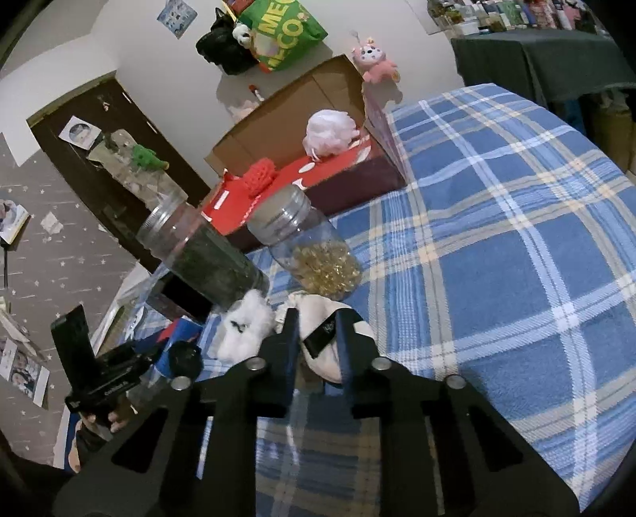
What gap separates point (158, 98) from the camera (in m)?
1.189

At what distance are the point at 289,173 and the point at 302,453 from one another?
429mm

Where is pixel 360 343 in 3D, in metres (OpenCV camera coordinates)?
(0.018, 0.035, 0.091)

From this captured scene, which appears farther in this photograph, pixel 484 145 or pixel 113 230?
pixel 113 230

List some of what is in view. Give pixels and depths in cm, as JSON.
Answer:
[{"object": "blue plaid cloth", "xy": [497, 239], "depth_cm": 11.7}, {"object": "white fluffy wad", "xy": [247, 330], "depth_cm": 15.7}, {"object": "white pouch", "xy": [320, 311], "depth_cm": 12.3}]

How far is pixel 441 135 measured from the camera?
231mm

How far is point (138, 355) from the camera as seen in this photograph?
206 mm

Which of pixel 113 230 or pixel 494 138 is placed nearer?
pixel 494 138

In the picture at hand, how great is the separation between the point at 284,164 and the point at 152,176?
4.222 ft

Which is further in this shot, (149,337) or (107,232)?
(107,232)

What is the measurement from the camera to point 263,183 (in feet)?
1.492

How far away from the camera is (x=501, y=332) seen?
0.087 meters

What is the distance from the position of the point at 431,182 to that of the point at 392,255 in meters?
0.083

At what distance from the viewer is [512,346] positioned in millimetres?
79

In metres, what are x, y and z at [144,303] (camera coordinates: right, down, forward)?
(-0.462, 0.135, 0.535)

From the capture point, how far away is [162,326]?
13.57 inches

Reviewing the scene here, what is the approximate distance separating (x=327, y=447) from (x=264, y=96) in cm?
147.4

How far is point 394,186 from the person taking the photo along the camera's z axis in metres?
0.212
